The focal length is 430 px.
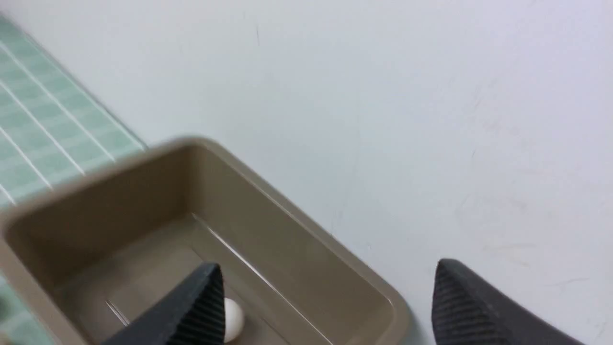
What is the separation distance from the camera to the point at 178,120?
518 millimetres

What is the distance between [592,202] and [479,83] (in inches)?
3.75

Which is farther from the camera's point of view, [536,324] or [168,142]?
[168,142]

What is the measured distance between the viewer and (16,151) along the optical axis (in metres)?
0.50

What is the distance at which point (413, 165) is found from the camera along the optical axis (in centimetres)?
32.5

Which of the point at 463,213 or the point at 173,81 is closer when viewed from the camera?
the point at 463,213

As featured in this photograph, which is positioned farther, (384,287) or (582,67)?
(384,287)

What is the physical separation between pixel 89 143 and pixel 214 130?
0.18m

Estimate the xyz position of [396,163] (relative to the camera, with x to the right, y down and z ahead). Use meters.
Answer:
(0.062, -0.013, 0.335)

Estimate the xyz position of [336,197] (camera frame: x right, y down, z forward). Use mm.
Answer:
(19, 16, 395)

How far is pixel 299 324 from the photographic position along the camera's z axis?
0.44 m

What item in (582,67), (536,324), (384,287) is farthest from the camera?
(384,287)

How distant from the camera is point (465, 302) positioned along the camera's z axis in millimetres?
96

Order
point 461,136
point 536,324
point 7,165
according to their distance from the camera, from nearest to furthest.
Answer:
point 536,324 < point 461,136 < point 7,165

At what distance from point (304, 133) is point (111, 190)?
193mm

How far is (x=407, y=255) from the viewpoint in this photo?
0.37 metres

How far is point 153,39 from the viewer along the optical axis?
0.48 meters

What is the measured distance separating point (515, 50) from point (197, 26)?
0.982 feet

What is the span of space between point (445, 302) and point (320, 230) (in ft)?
1.00

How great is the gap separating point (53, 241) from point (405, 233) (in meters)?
0.31

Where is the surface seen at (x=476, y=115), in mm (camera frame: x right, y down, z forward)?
(102, -41, 277)

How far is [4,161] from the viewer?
0.49m

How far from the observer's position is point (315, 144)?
385mm
